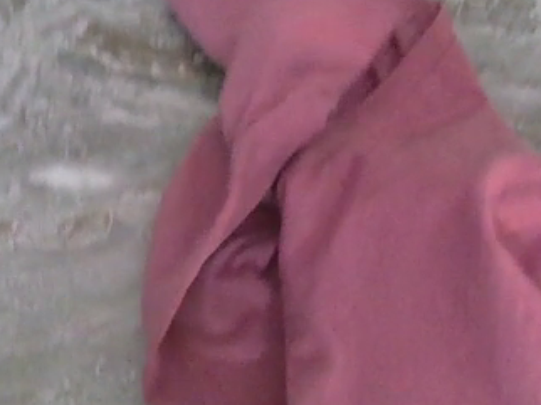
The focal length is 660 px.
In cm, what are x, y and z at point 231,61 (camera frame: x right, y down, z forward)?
(-1.6, -6.2, 29.9)

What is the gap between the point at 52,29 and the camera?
347 mm

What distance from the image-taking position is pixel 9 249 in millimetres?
275

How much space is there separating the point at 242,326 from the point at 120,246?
0.202ft

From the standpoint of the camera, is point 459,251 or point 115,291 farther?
point 115,291

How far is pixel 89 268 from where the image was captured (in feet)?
0.896

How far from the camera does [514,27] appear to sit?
15.39 inches

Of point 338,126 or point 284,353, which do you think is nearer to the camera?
point 284,353

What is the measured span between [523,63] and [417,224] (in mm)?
184

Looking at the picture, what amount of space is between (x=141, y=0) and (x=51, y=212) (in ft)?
0.455

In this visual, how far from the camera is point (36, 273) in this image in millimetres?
270

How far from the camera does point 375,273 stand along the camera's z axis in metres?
0.238

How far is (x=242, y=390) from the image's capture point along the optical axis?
24.4 cm

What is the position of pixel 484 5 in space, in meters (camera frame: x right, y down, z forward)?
(0.134, -0.123, 0.400)

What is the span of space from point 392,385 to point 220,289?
82 mm

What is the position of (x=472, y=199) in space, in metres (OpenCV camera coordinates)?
(0.076, -0.001, 0.239)

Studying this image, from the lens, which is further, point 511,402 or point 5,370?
point 5,370

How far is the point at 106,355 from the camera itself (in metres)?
0.253

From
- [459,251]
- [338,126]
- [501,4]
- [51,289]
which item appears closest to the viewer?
[459,251]

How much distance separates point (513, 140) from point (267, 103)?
0.349 feet

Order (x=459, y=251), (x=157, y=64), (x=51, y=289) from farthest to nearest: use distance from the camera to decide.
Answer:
(x=157, y=64)
(x=51, y=289)
(x=459, y=251)

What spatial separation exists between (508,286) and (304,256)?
0.076m

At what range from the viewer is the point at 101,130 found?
31.3cm
